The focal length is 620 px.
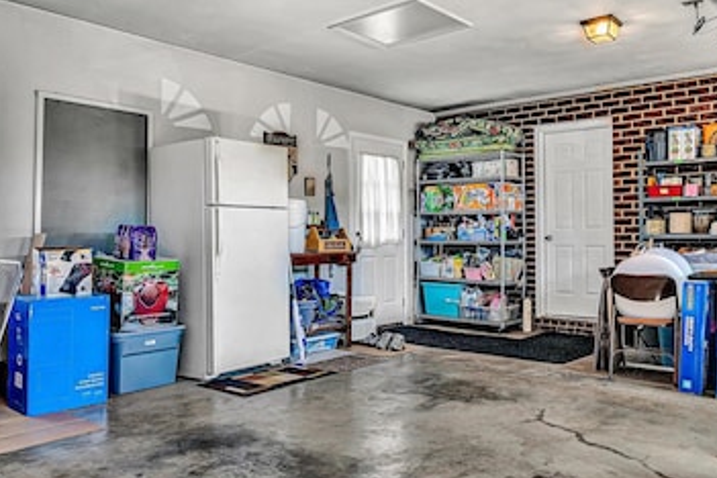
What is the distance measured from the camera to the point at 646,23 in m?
4.72

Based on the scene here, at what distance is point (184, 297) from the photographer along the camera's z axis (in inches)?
202

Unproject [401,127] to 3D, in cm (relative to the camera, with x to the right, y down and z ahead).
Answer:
(58, -141, 787)

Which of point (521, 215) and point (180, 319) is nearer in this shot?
point (180, 319)

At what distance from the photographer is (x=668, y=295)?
4459mm

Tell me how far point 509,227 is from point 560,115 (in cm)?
144

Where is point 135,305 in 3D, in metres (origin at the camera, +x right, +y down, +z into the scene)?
(-1.64, 0.50, 4.78)

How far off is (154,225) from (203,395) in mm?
1640

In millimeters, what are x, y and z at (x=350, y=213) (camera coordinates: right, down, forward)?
(-66, -286, 7126)

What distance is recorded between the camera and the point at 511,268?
7171mm

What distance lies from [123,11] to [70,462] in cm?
326

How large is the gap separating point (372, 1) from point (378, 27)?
575 millimetres

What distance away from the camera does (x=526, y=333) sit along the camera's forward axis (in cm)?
690

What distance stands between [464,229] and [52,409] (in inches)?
190

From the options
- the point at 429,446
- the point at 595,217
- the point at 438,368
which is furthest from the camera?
the point at 595,217

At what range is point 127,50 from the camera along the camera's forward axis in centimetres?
533

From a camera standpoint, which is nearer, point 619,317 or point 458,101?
point 619,317

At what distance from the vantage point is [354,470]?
2945 mm

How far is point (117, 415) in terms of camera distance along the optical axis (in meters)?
4.06

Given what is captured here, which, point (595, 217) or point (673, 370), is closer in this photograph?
point (673, 370)

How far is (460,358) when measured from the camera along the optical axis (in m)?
5.64

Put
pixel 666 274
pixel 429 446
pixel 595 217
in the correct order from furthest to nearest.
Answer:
1. pixel 595 217
2. pixel 666 274
3. pixel 429 446

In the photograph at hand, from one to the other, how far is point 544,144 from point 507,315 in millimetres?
2099
